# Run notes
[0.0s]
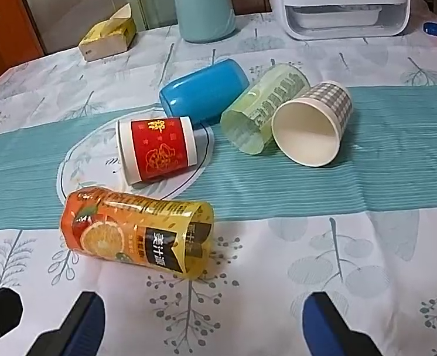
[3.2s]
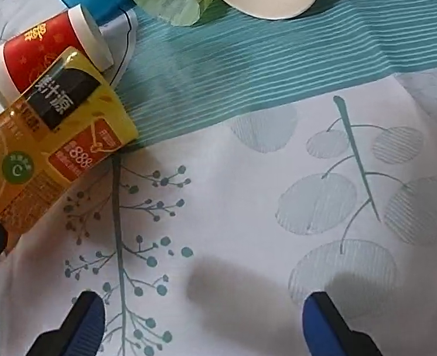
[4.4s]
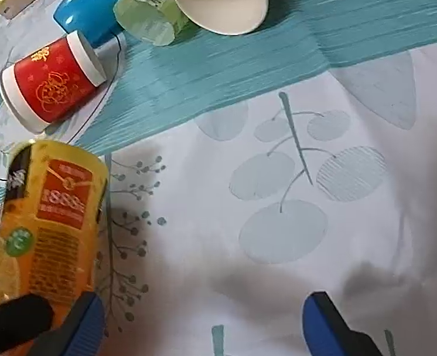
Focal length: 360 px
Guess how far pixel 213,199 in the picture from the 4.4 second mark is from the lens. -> 19.5 cm.
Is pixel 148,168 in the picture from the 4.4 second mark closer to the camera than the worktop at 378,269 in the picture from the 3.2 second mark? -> Nope.
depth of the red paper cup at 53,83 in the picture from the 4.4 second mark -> 25.5 cm.
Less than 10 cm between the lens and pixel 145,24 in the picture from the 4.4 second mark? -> Nope.
